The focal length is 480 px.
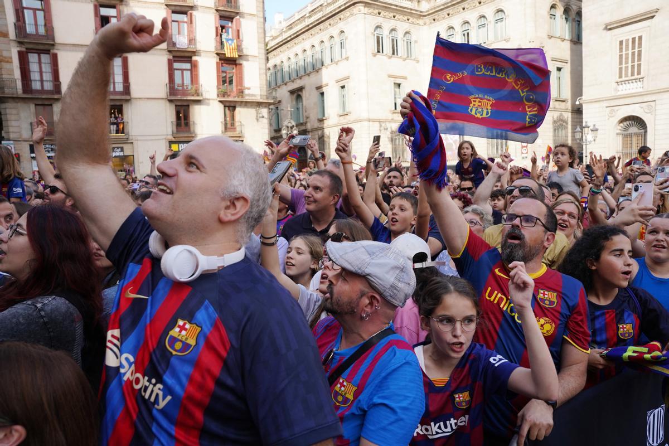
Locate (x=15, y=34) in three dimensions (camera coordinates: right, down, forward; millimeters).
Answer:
(-16863, -9970, 25203)

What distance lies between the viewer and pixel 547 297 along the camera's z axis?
2760mm

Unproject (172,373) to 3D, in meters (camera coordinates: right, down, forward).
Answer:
(-0.47, 0.43, 1.37)

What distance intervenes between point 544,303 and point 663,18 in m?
25.9

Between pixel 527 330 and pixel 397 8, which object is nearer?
pixel 527 330

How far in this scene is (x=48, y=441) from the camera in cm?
142

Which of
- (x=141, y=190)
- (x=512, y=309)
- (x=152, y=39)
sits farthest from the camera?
(x=141, y=190)

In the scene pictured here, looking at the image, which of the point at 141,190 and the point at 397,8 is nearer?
the point at 141,190

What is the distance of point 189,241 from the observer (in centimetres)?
159

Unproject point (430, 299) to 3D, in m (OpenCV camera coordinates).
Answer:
(0.52, 0.41, 2.56)

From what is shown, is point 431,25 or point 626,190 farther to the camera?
point 431,25

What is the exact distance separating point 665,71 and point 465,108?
2366 centimetres

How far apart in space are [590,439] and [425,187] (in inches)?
67.5

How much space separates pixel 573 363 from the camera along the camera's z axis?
264 cm

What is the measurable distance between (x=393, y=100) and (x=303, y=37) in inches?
418

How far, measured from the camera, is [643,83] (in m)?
23.3

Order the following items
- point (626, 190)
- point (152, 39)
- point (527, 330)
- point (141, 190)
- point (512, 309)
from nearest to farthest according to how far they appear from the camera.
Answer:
1. point (152, 39)
2. point (527, 330)
3. point (512, 309)
4. point (141, 190)
5. point (626, 190)

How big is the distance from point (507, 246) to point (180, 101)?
2875cm

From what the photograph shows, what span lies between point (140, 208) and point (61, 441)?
79cm

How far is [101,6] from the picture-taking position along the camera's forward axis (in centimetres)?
2717

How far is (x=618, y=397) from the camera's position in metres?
2.88

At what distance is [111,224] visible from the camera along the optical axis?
5.94 feet

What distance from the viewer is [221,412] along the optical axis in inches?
54.0
